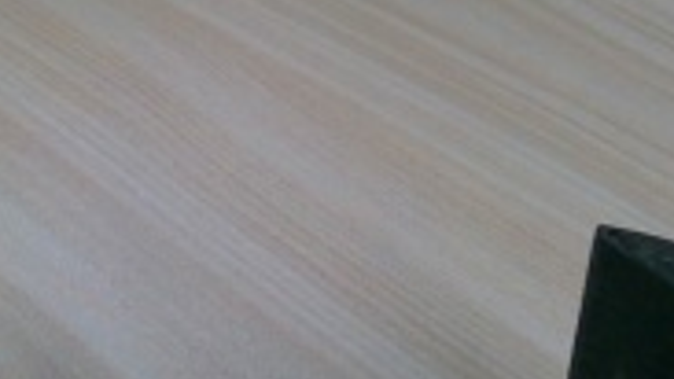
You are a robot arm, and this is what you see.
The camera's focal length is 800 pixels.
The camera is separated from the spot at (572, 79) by twenty-one centimetres.
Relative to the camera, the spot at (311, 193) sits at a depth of seventeen centimetres.
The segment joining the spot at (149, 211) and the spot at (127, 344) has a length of three centimetres.
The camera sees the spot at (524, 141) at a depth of nineteen centimetres.
